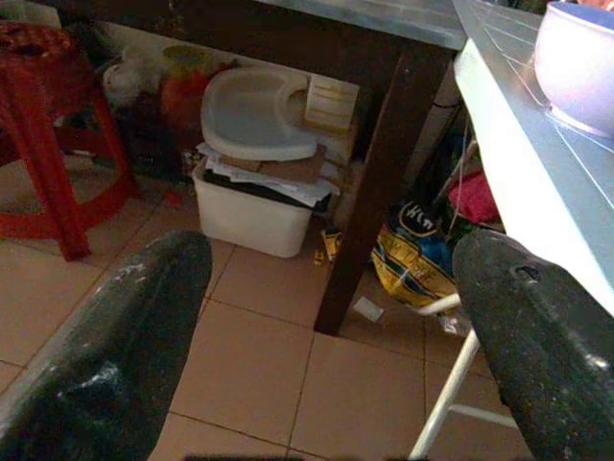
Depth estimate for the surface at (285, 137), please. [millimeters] 987 millimeters
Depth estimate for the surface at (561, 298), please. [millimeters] 68 millimeters
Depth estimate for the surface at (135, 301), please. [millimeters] 66 millimeters
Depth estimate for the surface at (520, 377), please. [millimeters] 72 millimeters
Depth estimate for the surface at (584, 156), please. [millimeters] 248 millimeters
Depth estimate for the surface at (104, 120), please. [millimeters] 935 millimeters
